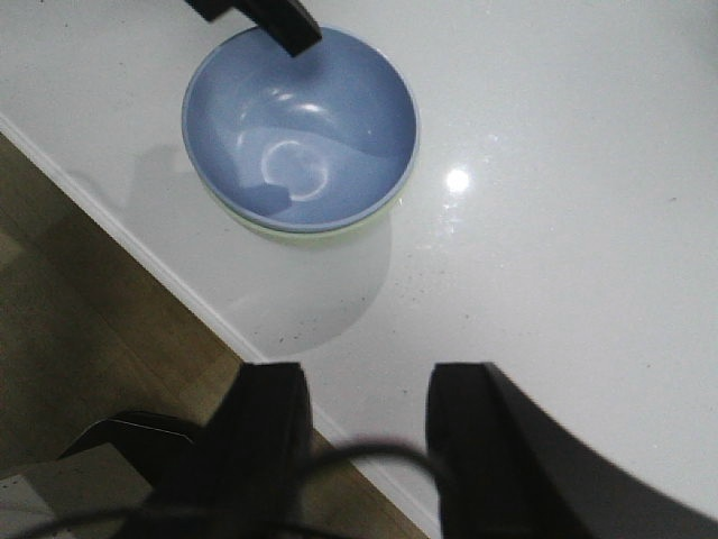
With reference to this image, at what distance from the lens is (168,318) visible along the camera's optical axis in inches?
44.89

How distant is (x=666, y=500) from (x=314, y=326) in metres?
0.28

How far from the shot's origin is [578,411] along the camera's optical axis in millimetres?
325

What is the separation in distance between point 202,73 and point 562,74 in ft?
0.89

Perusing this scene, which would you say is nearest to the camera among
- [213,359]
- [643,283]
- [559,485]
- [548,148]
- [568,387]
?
[559,485]

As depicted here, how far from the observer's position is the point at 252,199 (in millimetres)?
349

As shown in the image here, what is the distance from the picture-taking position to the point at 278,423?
0.09m

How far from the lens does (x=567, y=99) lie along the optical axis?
0.42m

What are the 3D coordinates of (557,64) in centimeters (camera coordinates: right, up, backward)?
(15.6, 14.8, -43.1)

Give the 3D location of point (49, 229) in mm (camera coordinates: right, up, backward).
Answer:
(-669, 59, -1220)

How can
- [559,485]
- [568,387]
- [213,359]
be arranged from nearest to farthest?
[559,485] → [568,387] → [213,359]

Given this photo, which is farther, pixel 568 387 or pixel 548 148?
pixel 548 148

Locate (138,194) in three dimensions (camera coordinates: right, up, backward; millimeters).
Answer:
(-148, 42, -379)

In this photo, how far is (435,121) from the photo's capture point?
40.8cm

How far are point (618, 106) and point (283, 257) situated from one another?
27.4 cm

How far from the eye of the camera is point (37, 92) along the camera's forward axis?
1.351 feet

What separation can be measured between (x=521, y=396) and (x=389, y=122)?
0.922 ft

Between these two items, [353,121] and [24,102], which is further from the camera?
[24,102]

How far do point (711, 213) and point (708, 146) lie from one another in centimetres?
5.6

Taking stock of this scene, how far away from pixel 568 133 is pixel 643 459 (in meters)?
0.22

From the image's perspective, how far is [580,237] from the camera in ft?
1.22

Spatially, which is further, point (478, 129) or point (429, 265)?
point (478, 129)

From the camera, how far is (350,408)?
324mm
